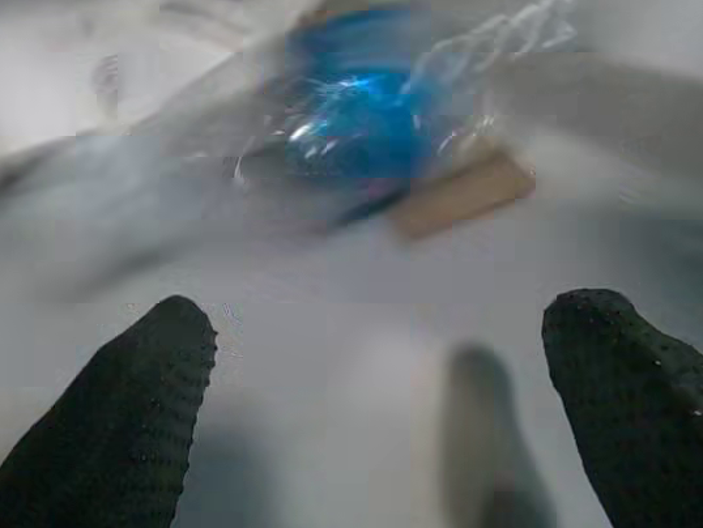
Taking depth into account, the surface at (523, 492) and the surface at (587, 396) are 3 centimetres apart.
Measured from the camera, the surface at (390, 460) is 11 centimetres away.
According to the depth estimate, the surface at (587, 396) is 9 centimetres from the camera.
